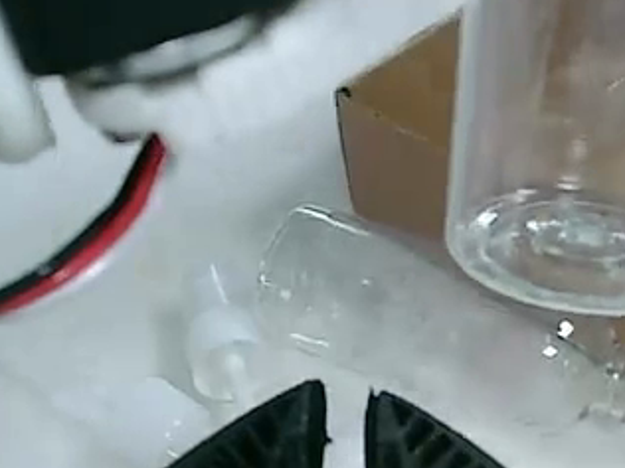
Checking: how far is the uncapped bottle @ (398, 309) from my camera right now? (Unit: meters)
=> Roughly 0.29 m.
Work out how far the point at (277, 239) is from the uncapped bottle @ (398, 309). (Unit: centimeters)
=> Roughly 6 cm.
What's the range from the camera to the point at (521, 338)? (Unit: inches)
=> Roughly 11 in.
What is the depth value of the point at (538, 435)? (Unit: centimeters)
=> Roughly 25 cm.
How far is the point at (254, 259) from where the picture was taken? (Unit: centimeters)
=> Roughly 32 cm.
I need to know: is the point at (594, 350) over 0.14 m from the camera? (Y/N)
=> Y.
